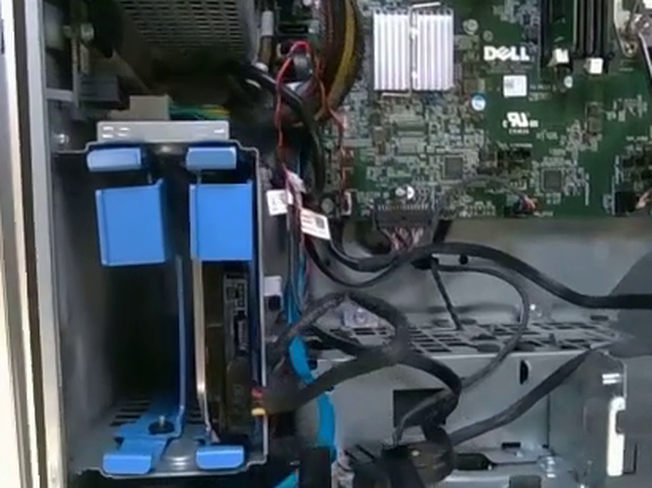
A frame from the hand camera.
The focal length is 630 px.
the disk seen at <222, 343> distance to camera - 9 inches
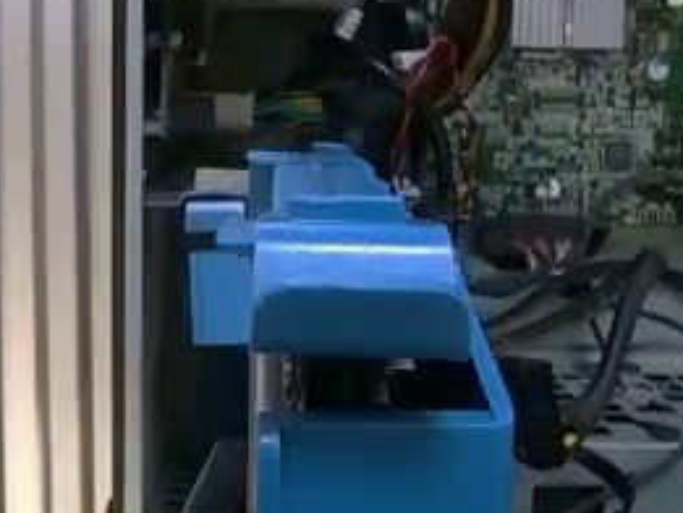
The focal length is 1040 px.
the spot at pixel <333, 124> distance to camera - 14 inches
